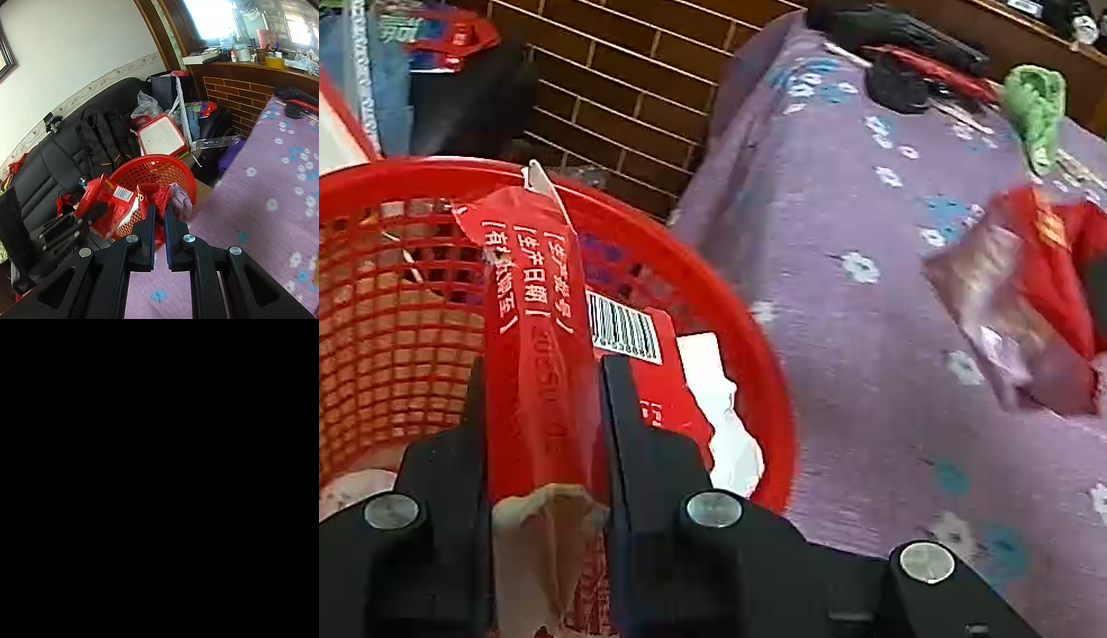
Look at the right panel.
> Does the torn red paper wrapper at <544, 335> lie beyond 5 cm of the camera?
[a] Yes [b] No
a
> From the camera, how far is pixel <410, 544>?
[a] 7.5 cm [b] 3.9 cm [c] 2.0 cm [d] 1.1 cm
a
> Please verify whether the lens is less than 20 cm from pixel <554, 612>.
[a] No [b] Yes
b
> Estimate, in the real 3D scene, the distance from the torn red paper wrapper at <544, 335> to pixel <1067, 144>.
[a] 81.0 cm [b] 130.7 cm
a
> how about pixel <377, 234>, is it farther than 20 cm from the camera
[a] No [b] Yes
b
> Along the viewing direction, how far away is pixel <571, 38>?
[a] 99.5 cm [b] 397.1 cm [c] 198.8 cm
a
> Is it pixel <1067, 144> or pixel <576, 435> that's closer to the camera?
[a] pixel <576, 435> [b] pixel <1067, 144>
a
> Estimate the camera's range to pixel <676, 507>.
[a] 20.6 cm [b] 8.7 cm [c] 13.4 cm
b
